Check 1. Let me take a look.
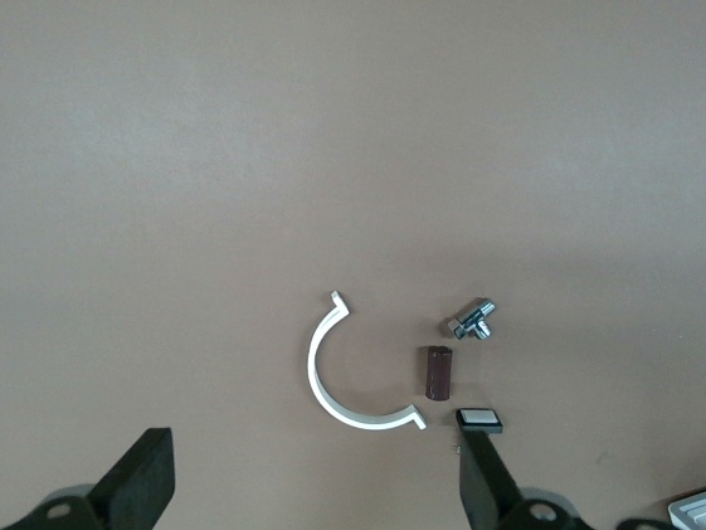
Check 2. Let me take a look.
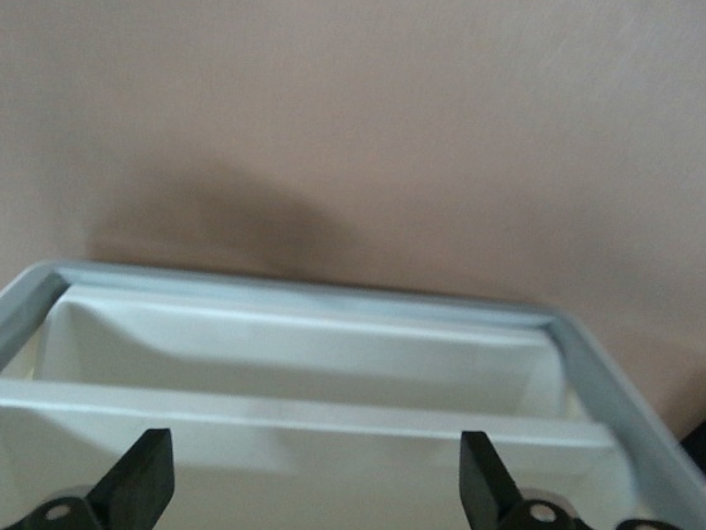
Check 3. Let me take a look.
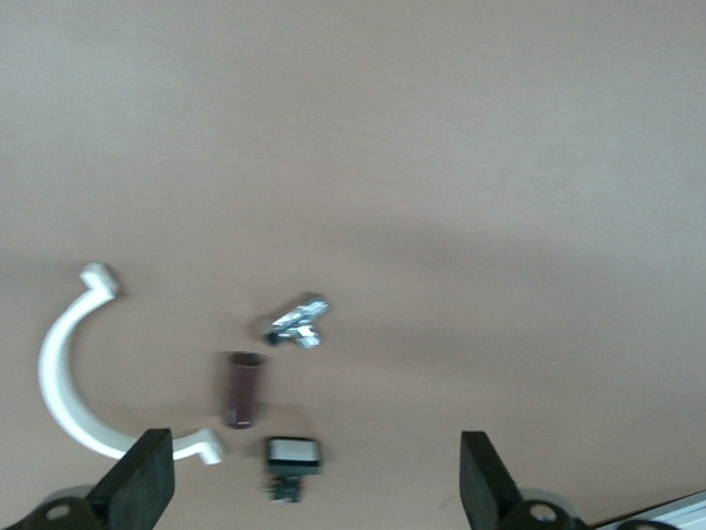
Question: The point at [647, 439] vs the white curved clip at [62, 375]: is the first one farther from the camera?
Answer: yes

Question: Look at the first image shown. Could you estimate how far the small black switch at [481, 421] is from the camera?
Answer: 58.9 cm

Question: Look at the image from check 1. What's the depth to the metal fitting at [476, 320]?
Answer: 58.1 cm

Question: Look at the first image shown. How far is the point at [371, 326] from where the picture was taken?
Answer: 59.7 cm

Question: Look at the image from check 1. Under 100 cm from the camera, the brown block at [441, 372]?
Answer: yes

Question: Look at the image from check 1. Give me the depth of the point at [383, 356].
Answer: 60.3 cm

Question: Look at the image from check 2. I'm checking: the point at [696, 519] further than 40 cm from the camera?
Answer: no

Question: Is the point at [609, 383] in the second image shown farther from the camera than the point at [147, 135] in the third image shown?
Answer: no

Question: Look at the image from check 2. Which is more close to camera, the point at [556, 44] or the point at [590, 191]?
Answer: the point at [556, 44]

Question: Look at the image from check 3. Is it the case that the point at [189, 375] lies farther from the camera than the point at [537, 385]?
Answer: no

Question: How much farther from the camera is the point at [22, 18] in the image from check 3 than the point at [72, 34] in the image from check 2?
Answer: 14.6 cm

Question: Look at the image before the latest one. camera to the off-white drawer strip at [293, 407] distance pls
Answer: 18.6 cm

